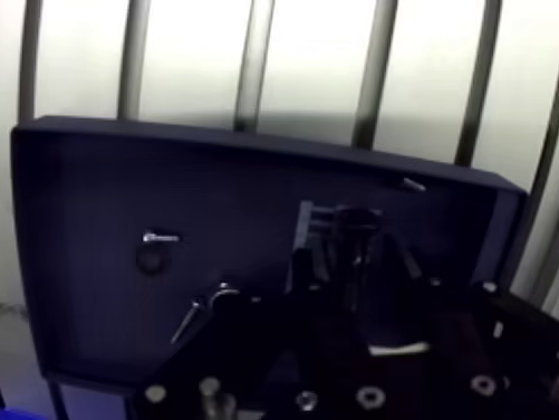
### Not the pixel distance, the real one: how far is the shallow black tray at pixel column 79, row 201 from the small screw at pixel column 157, row 237? Use a full sentence.
The 3D distance between the shallow black tray at pixel column 79, row 201 and the small screw at pixel column 157, row 237 comes to 3.9 cm.

### Estimate the real-world distance between the dark tray at pixel column 88, row 179 and point column 327, row 55. Use a full sentence.
The dark tray at pixel column 88, row 179 and point column 327, row 55 are 11.3 cm apart.

### From the camera, how far is point column 1, row 397? Use a full sentence.
Point column 1, row 397 is at a depth of 22.7 cm.

### What is the Euclidean distance between point column 191, row 309 and point column 538, row 57? Use a full sentence.
In the real scene, point column 191, row 309 and point column 538, row 57 are separated by 20.4 cm, point to point.

### Could you estimate how far the shallow black tray at pixel column 79, row 201 is from the camera? Use a full sentence.
The distance between the lens and the shallow black tray at pixel column 79, row 201 is 17.4 cm.

### Please report the distance between the lens and the small screw at pixel column 157, row 237. Use a full sentence.
The small screw at pixel column 157, row 237 appears at a camera distance of 17.8 cm.

### How far is the dark tray at pixel column 88, row 179 from me, looking through this camera? Use a full sentence.
The z-distance from the camera to the dark tray at pixel column 88, row 179 is 17.1 cm.

